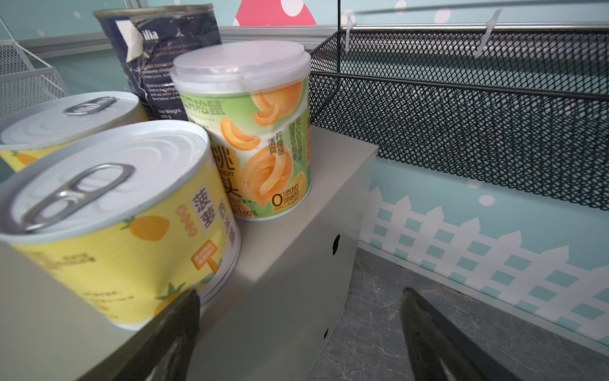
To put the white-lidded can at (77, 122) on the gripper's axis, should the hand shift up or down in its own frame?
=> Up
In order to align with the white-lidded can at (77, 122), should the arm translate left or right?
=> Left
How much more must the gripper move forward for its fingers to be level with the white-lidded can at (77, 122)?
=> 0.07 m
